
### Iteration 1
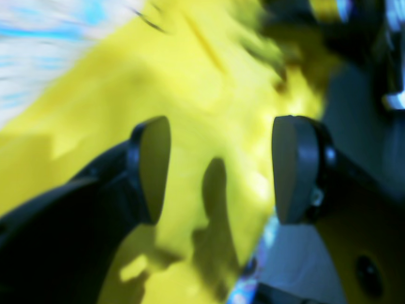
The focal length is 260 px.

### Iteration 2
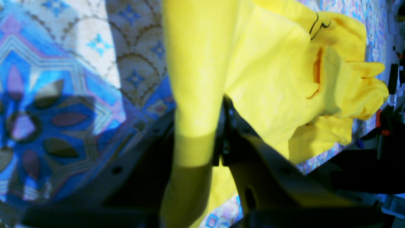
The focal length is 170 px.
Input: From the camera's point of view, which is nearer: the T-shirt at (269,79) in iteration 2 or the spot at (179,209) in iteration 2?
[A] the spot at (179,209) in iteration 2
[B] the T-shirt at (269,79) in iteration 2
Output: [A]

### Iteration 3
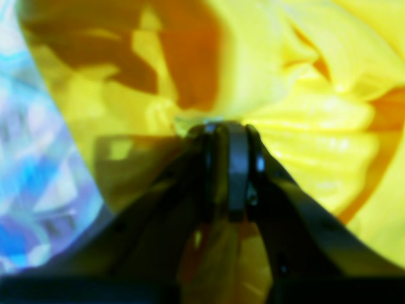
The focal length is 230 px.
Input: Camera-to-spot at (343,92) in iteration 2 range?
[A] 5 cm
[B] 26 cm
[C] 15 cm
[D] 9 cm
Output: [B]
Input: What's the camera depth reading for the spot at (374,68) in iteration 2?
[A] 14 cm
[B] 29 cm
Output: [B]
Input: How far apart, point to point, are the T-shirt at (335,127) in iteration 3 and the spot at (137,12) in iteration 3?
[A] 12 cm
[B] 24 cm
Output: [A]
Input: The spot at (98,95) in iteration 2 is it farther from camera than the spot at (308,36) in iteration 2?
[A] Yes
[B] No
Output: [B]
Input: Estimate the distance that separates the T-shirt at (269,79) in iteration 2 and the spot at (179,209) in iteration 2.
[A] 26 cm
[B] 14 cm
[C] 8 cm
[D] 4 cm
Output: [B]
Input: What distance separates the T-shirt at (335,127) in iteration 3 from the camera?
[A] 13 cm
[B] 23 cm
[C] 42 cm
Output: [A]
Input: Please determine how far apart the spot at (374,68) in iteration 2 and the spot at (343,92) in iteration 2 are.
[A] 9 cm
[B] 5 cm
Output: [A]
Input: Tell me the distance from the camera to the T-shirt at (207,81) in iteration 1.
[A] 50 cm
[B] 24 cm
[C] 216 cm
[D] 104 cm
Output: [B]
